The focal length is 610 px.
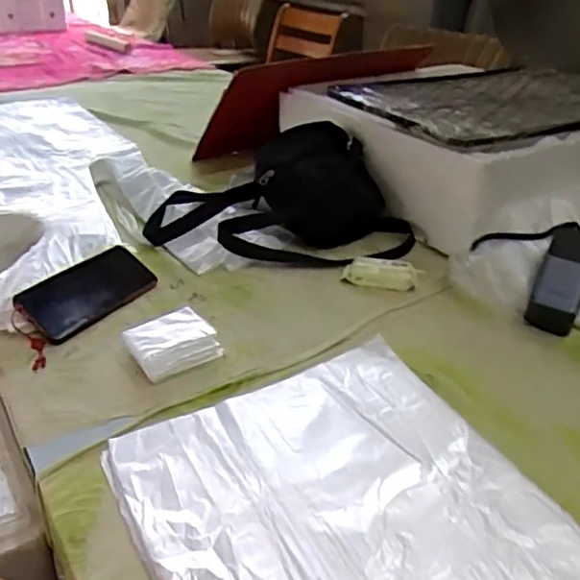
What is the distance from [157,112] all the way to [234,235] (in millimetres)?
830

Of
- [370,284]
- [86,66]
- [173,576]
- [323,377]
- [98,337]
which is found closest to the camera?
[173,576]

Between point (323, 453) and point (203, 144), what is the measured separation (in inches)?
31.63

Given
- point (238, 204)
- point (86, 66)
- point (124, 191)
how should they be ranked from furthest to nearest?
point (86, 66) → point (124, 191) → point (238, 204)

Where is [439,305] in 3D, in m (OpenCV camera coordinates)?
(0.182, 0.019, 0.746)

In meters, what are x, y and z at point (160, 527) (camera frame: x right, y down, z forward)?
(-0.101, 0.185, 0.476)

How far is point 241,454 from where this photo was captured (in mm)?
543

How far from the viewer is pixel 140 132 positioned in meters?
1.382

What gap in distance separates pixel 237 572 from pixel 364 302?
1.293 ft

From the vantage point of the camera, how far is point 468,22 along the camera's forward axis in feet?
7.959

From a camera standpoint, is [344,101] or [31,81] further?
[31,81]

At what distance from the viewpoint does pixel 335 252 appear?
0.890m

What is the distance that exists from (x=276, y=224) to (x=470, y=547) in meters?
0.518

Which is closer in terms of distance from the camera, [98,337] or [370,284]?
[98,337]

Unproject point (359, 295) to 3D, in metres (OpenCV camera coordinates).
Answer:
(0.088, 0.007, 0.776)

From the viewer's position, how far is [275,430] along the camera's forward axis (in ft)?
1.857

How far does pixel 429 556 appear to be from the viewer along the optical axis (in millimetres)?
457

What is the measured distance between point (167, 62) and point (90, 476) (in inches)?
68.92

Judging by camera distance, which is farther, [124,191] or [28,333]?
[124,191]

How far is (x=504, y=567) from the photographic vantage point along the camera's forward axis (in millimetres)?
452

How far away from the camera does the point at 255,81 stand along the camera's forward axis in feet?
3.327

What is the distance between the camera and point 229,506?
496 mm

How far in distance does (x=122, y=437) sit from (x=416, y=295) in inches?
15.63
